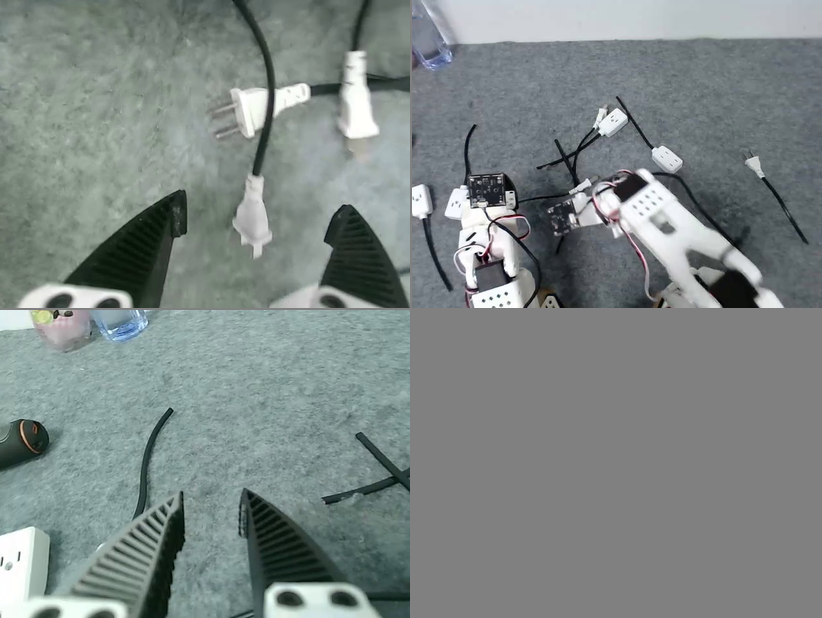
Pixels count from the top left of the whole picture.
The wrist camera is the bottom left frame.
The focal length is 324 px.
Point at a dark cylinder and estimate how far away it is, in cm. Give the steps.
Location: (12, 446)
Endpoints: (7, 424), (20, 463)
Size in pixels = √((20 − 7)² + (463 − 424)²) = 41 px
Actual size ≈ 3.6 cm
Distance = focal length × actual size / size in pixels = 324 × 3.6 / 41 = 28.4 cm
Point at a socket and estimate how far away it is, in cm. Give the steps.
Location: (17, 567)
Endpoints: (15, 602), (21, 530)
Size in pixels = √((21 − 15)² + (602 − 530)²) = 72 px
Actual size ≈ 4.6 cm
Distance = focal length × actual size / size in pixels = 324 × 4.6 / 72 = 20.7 cm
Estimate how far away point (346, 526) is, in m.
0.196
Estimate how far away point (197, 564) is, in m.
0.202
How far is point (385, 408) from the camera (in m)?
0.248
